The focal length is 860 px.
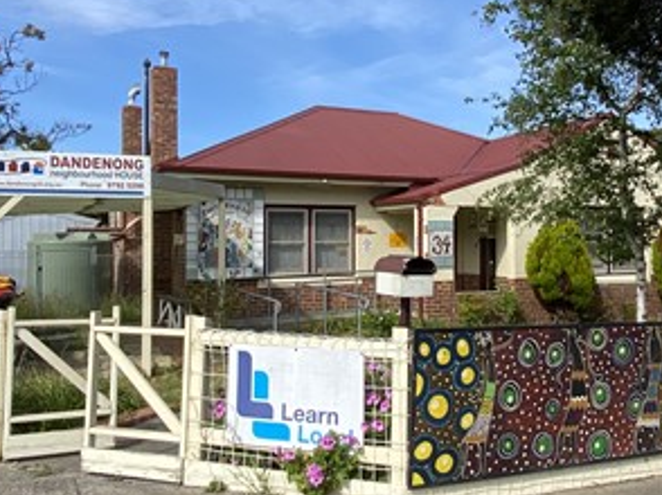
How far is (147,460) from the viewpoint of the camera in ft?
22.2

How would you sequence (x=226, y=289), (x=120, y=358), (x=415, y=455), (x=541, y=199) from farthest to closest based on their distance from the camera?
(x=226, y=289) → (x=541, y=199) → (x=120, y=358) → (x=415, y=455)

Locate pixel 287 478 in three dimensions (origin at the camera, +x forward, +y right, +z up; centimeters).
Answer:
(618, -30, -163)

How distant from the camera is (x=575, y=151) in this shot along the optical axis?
11461 millimetres

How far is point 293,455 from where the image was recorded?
6.14 metres

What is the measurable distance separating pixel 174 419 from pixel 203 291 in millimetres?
10416

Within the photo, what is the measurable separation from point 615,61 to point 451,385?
5.69 m

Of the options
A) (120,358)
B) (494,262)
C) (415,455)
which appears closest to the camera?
(415,455)

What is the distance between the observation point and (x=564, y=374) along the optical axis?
6.30 m

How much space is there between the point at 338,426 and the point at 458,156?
54.2ft

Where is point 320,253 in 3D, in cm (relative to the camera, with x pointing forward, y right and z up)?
(1901, -19, -12)

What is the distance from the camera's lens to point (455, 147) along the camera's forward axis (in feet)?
74.1

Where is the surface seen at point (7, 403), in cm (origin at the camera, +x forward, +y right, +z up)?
(741, -266, -129)

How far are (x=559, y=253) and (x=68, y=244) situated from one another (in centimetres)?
957

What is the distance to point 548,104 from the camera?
11248 millimetres

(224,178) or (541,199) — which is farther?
(224,178)

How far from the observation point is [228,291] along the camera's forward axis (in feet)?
56.3

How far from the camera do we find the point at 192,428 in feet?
21.6

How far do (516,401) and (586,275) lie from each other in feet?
36.0

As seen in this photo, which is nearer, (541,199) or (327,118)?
(541,199)

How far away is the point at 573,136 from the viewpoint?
1146cm

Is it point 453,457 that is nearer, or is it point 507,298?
point 453,457

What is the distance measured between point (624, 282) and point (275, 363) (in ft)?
50.8
